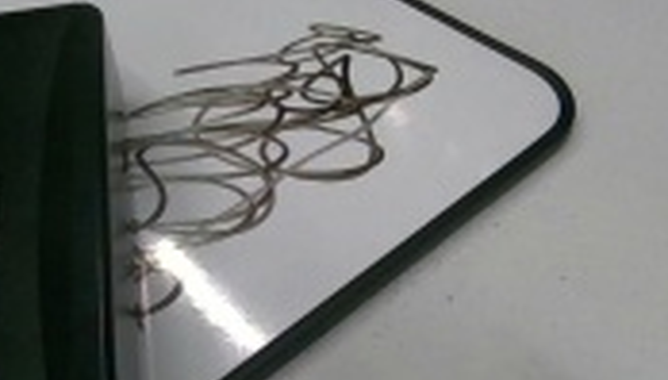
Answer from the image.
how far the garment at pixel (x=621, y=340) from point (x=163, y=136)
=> garment not found
